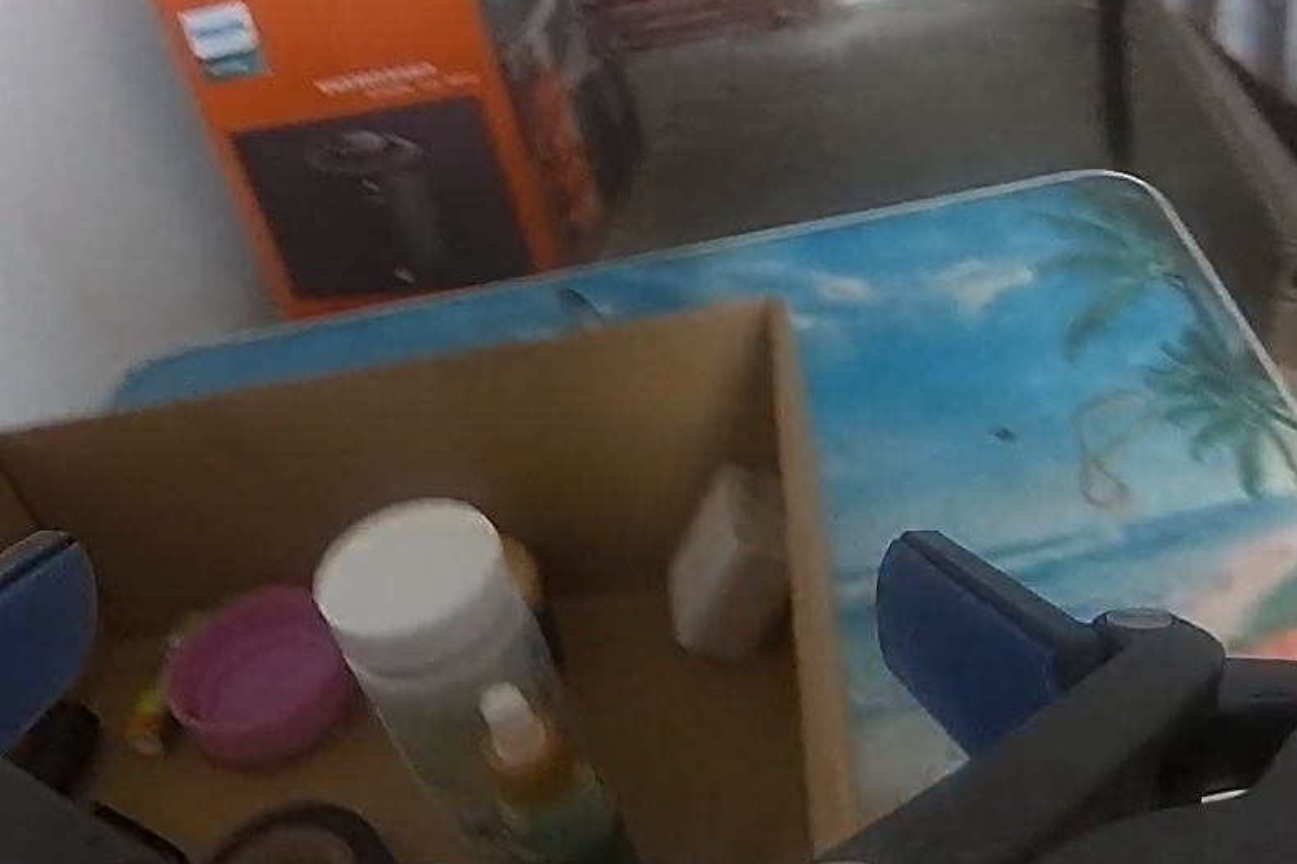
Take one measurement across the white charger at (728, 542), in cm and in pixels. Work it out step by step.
Physical span ≈ 6.3 cm
Edge pixels: (728, 465), (728, 659)
Span in the image = 659 - 465 = 194 px
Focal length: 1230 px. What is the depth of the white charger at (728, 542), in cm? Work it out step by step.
Depth = focal length × physical span / span in the image = 1230 × 6.3 / 194 = 39.9 cm
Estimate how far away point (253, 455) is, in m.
0.425
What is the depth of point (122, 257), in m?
1.476
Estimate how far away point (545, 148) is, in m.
1.491
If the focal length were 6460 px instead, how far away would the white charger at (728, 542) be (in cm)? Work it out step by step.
Depth = focal length × physical span / span in the image = 6460 × 6.3 / 194 = 209.8 cm
